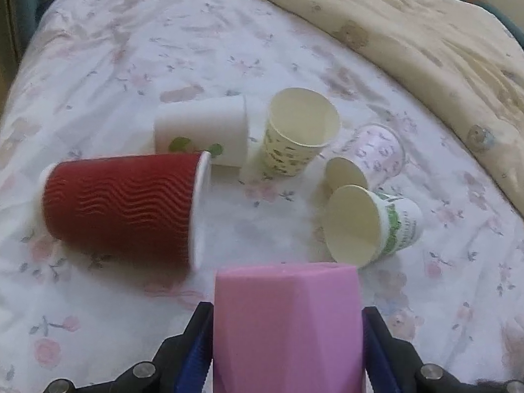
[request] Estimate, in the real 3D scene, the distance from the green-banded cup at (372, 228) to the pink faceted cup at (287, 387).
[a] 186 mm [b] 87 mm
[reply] [a] 186 mm
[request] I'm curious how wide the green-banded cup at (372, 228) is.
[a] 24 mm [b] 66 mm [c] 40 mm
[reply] [b] 66 mm
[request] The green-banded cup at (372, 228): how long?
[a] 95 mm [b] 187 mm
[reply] [a] 95 mm
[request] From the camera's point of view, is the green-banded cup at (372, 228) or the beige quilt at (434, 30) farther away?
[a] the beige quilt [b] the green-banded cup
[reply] [a] the beige quilt
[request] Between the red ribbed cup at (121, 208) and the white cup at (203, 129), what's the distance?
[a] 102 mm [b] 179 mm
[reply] [a] 102 mm
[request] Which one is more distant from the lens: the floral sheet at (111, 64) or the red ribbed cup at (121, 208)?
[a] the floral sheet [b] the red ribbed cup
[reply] [a] the floral sheet
